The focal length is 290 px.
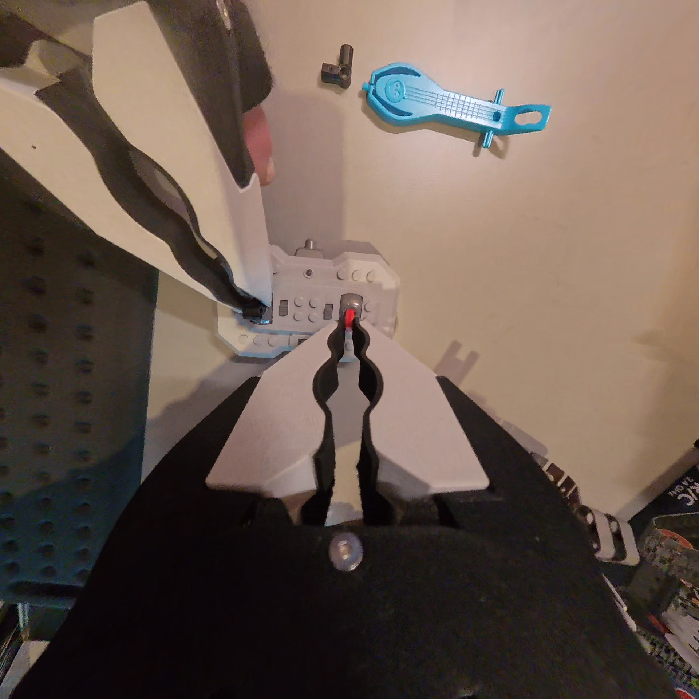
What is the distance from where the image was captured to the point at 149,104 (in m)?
0.08

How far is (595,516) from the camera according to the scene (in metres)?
0.10

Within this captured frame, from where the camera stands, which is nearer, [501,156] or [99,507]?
[501,156]

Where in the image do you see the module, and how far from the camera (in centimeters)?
(321, 291), 16.0 centimeters

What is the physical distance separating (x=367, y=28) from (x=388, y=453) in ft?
0.70

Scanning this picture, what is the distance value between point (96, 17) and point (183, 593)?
116mm

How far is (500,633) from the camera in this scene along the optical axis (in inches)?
1.62

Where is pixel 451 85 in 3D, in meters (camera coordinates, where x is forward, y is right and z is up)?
(0.167, 0.058, 0.150)

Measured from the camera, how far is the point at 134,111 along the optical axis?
0.256ft

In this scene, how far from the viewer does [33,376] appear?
0.17 m

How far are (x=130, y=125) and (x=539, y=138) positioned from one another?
0.21 m

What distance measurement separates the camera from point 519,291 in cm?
20.7

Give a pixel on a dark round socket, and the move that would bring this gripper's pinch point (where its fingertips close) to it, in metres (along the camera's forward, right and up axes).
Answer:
(351, 302), offset (0.009, 0.000, 0.011)

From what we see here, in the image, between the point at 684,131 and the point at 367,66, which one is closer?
the point at 367,66

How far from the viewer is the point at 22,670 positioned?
273 mm

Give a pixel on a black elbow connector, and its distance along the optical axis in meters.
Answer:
[338,68], 0.153 meters

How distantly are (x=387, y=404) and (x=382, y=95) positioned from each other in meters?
0.17

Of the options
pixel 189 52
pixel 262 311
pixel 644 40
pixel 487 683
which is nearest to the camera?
pixel 487 683

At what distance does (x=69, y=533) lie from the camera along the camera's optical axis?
20.8 cm

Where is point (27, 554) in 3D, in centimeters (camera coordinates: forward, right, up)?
(21.0, -23.1, -14.7)

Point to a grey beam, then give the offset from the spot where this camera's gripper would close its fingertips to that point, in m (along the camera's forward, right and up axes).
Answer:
[612,537], offset (-0.045, 0.096, -0.084)
